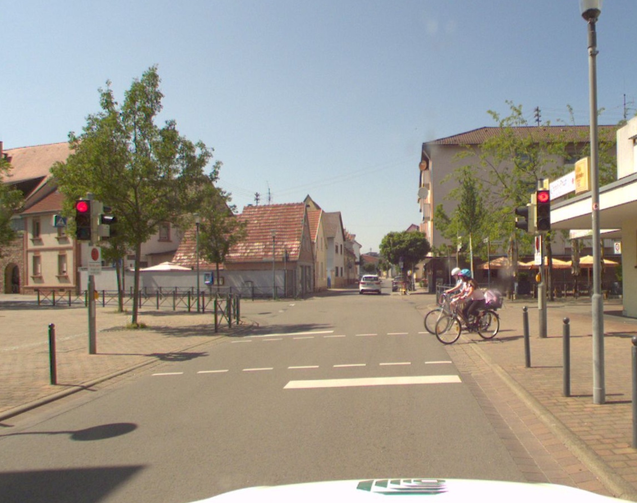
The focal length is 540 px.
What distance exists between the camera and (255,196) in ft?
229

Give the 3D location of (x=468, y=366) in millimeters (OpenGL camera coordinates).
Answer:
(2386, -1801, -8273)

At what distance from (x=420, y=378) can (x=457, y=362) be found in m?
1.44

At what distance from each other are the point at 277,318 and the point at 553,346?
1403cm

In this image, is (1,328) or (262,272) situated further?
(262,272)

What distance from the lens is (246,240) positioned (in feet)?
137

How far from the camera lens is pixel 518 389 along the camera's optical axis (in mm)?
6294

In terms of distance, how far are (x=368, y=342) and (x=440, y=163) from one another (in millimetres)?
35506

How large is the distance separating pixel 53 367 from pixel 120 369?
1329 mm

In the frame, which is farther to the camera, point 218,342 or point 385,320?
point 385,320

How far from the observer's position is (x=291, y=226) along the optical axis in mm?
45593

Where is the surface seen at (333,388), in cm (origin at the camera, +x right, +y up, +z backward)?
(24, -180, -721)

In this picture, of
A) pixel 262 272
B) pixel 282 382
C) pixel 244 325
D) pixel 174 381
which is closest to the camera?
pixel 282 382

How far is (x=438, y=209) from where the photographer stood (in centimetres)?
3910

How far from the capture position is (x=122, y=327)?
17965 mm

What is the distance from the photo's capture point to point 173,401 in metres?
7.06

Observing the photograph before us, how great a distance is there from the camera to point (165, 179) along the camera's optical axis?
16.6 meters

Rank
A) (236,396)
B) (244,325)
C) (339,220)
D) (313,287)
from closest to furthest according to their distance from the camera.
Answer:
(236,396) → (244,325) → (313,287) → (339,220)

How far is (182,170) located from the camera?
18.7m

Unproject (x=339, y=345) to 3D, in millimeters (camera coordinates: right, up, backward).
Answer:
(499, -1945, -11313)

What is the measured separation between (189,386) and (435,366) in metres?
3.64

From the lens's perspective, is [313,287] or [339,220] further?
[339,220]

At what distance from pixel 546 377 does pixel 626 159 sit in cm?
1015
